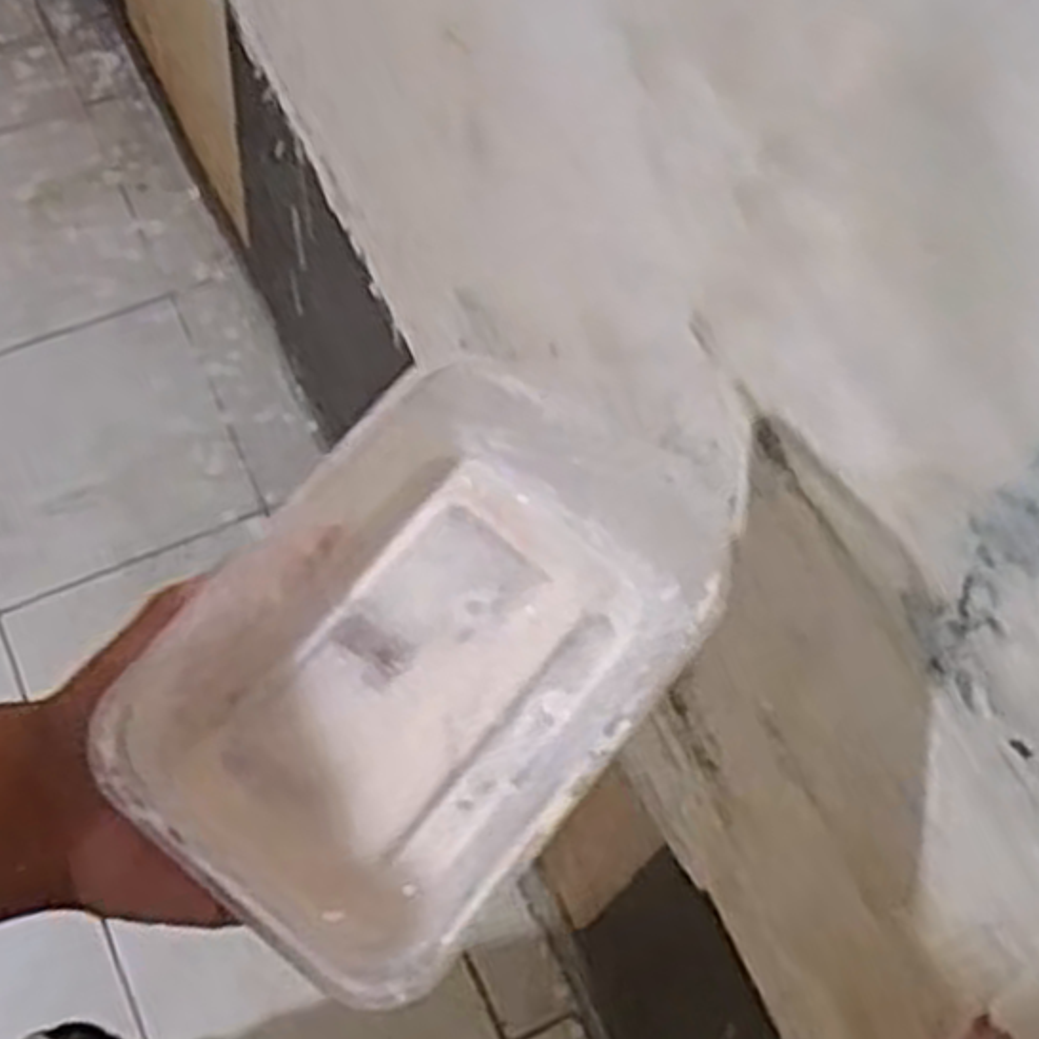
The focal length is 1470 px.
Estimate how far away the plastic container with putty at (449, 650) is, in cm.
43.8
